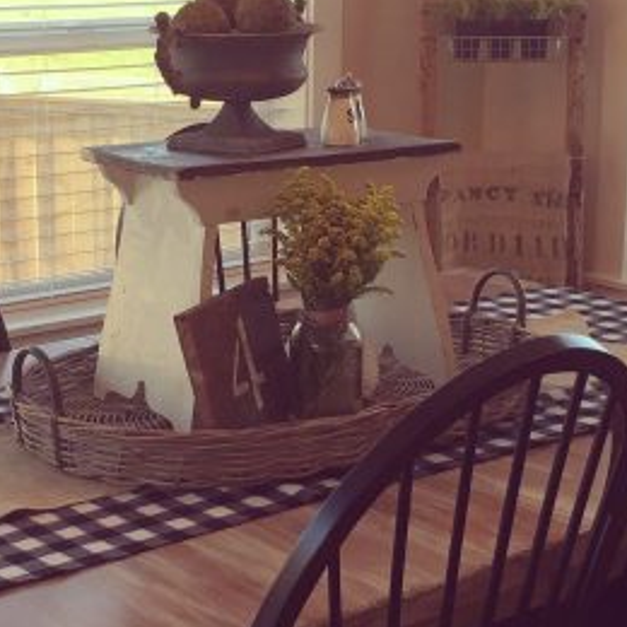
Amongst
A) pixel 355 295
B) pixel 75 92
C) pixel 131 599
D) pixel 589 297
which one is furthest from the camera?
pixel 75 92

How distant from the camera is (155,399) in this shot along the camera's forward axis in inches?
78.6

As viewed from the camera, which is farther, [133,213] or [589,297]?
[589,297]

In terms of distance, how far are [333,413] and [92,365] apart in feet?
1.27

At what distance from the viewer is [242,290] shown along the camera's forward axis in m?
1.93

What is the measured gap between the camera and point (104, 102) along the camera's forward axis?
3.41 metres

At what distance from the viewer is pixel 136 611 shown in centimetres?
154

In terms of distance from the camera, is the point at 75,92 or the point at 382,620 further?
the point at 75,92

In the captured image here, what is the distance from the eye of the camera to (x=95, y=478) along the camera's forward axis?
6.09 ft

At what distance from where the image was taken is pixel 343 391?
6.41 feet

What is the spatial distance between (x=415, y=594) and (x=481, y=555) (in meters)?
0.11

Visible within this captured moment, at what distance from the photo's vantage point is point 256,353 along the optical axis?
76.0 inches

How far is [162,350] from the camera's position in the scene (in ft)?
6.53

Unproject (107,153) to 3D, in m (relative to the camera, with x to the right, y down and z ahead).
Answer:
(-0.26, -0.20, 2.04)

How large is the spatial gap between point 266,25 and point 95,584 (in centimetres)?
76

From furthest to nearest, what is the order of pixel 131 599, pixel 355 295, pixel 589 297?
pixel 589 297, pixel 355 295, pixel 131 599

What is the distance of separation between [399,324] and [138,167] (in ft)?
1.49

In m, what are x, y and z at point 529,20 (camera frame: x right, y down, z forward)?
(0.46, -0.63, 3.48)

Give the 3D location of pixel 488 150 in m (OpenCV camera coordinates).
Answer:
(0.41, -0.38, 3.78)

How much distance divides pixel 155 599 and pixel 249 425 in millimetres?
390

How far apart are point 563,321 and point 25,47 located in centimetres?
133

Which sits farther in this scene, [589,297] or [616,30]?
[616,30]

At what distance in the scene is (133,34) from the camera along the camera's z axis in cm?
342
